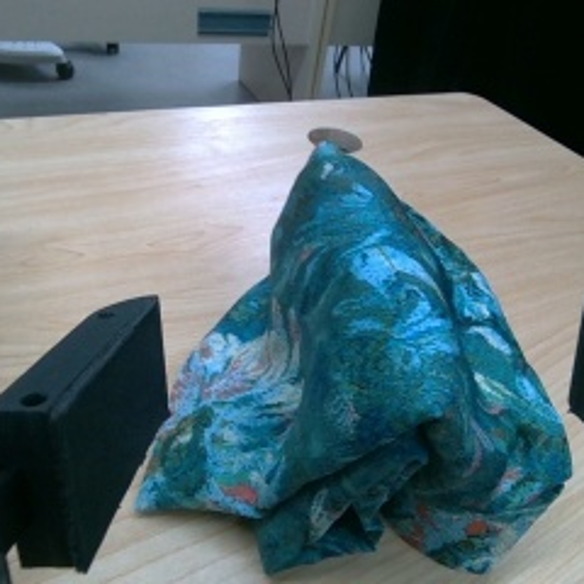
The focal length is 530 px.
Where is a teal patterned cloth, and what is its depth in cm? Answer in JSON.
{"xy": [363, 419], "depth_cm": 13.5}
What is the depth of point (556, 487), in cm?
17.8
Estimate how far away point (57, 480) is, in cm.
6.4
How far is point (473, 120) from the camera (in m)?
0.56
